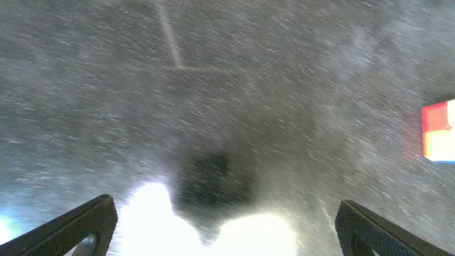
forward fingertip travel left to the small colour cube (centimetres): 12.5
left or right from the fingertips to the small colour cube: right
